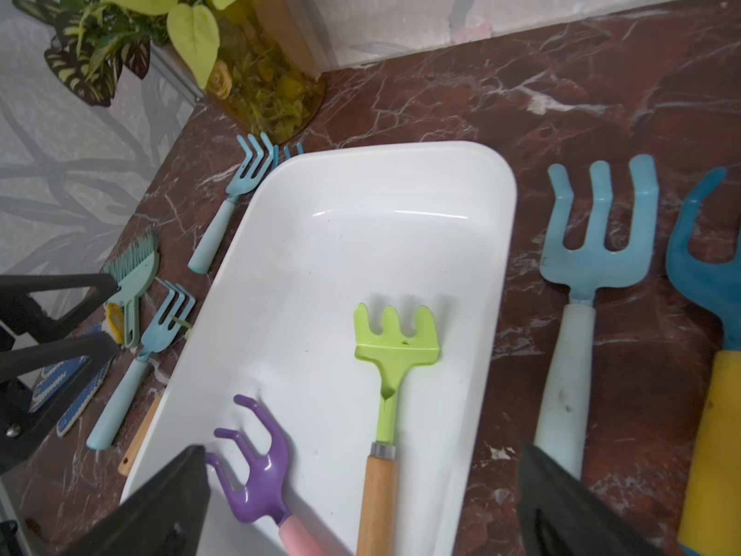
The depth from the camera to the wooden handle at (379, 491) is twenty-one centimetres.
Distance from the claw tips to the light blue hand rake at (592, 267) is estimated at twenty-two centimetres.
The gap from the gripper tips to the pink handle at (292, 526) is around nineteen centimetres.
